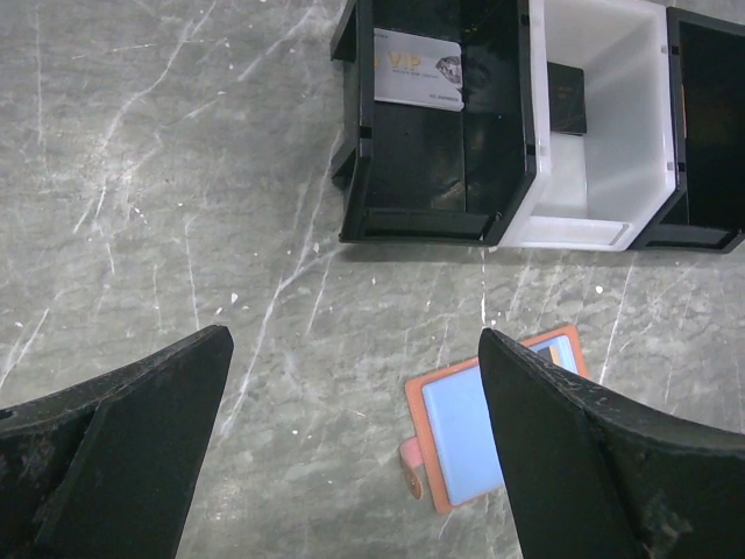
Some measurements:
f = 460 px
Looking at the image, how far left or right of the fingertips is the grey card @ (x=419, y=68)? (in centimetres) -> Right: 3.3 cm
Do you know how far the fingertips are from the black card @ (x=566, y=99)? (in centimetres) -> 35.0 cm
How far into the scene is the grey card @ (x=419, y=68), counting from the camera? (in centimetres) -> 35.5 cm
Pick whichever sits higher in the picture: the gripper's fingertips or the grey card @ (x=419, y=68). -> The grey card @ (x=419, y=68)
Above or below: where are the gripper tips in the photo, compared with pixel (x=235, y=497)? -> Above
